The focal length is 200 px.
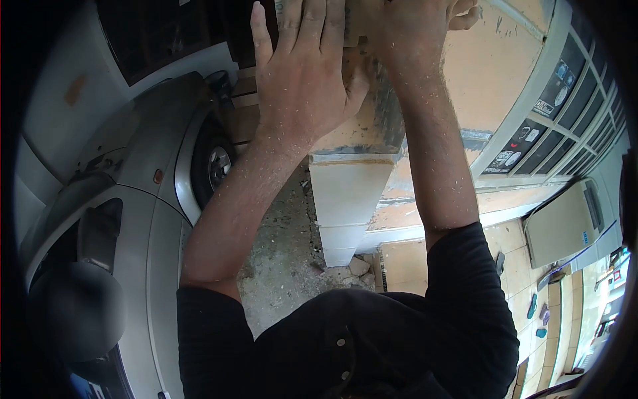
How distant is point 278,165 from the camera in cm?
19.8

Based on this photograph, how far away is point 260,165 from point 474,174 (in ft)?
2.285

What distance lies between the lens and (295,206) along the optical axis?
1673mm

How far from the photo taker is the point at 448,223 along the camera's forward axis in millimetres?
244

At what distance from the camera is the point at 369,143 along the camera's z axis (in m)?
0.317

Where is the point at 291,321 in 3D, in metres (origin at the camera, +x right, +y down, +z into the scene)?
(-0.065, 0.232, 0.335)

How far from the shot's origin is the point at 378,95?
232 mm

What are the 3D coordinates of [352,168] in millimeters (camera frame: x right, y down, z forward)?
(49, -59, 372)

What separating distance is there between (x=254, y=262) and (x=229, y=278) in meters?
1.373

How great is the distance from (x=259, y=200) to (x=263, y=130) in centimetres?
7.4

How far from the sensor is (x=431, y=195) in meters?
0.236

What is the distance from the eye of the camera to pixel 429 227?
290 mm

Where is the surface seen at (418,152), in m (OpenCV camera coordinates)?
(0.102, -0.052, 0.203)

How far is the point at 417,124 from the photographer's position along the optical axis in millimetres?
167

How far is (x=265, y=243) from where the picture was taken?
154.9 cm
